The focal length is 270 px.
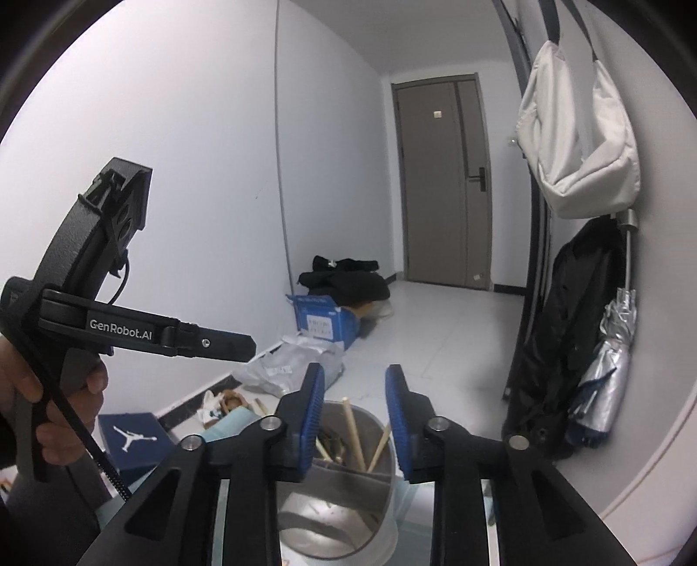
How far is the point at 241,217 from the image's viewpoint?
1107mm

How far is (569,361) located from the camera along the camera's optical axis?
11.47 inches

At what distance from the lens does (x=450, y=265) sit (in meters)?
2.38

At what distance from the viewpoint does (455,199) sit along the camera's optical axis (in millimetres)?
2132

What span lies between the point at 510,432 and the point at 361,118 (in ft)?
7.36

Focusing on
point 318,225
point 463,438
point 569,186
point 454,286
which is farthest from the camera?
point 454,286

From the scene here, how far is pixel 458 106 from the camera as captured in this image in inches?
69.25

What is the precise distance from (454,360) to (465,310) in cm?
68.9

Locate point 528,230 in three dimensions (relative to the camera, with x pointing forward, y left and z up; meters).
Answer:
(1.844, -1.420, 0.600)

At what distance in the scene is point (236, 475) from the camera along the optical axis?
0.06 m

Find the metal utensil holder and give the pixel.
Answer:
(344, 510)

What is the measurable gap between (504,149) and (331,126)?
1.39 metres

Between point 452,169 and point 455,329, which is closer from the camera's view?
point 455,329

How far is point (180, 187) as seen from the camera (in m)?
0.82

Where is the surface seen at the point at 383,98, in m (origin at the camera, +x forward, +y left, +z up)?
(2.024, -0.250, 1.957)

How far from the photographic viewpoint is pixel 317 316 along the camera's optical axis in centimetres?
142.1

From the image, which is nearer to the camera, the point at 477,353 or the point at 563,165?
the point at 563,165

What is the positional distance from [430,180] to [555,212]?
2180 millimetres
